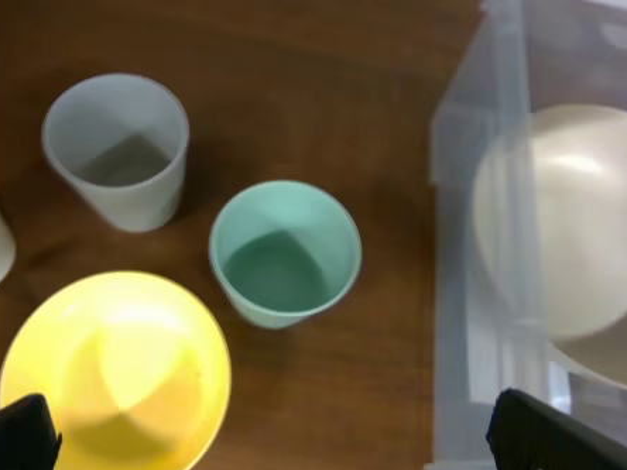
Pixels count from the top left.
- State the lateral offset of the yellow bowl near (117,350) with respect to the gripper tips.
- Just about 0.102 m left.
- What is the remaining forward travel for the fingers to reach the yellow bowl near (117,350)?
- Approx. 0.164 m.
- I need to know whether the mint cup near (284,247) is less than 0.1 m from the hand's fingertips.
- No.
